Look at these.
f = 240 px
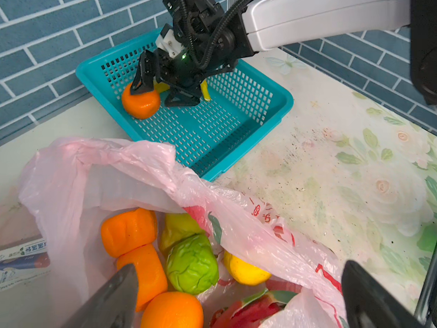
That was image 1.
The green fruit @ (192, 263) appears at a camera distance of 30.7 centimeters.
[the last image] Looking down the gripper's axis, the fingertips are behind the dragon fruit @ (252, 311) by 10.0 centimeters.
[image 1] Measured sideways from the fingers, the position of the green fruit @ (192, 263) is 5.6 centimeters left.
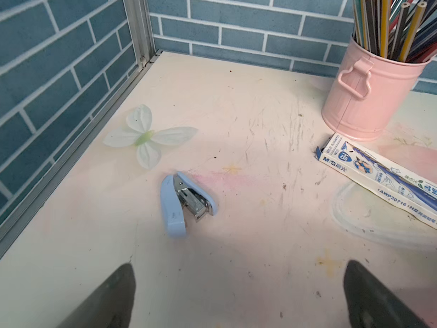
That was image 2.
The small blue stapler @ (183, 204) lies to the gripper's left.
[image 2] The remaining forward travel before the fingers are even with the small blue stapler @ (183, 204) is 12.8 centimeters.
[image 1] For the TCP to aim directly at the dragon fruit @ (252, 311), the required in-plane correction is 1.9 centimeters right and 20.5 centimeters down.
